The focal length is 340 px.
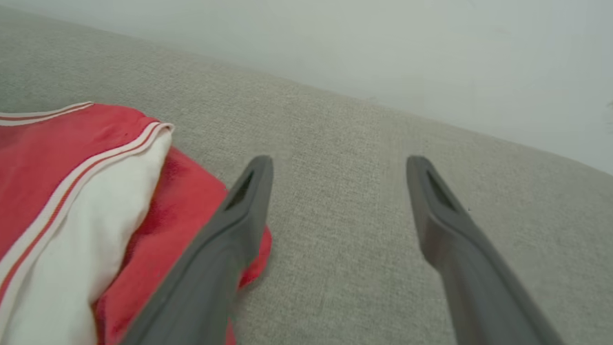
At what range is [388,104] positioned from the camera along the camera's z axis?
53.3 cm

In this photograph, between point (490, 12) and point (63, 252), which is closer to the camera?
point (63, 252)

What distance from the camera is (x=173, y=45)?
23.10 inches

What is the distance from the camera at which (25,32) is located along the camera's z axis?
373 mm

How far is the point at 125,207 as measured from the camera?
0.16m

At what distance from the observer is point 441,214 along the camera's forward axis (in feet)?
0.26

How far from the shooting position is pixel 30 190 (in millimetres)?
174

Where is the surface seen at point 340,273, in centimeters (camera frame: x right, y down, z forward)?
(2.0, 5.8, 19.9)

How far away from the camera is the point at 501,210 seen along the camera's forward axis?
25.7 centimetres

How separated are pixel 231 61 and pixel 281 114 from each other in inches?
12.22

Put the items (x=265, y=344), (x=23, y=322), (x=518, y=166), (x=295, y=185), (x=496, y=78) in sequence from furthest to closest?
(x=496, y=78)
(x=518, y=166)
(x=295, y=185)
(x=265, y=344)
(x=23, y=322)

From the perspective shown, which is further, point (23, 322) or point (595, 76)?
point (595, 76)

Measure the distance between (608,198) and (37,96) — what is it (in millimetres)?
518

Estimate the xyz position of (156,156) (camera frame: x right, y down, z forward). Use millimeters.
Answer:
(-82, -9, 189)

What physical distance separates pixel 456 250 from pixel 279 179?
0.591 ft

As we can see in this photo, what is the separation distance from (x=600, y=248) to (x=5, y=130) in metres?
0.44

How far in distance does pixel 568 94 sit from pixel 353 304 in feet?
1.52

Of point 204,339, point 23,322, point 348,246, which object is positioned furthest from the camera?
point 348,246

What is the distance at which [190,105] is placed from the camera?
0.30 meters

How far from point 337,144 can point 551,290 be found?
185mm

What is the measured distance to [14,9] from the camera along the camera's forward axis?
0.43m

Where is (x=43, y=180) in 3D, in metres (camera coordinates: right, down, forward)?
(-0.133, 0.004, 0.179)

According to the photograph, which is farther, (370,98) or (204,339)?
(370,98)
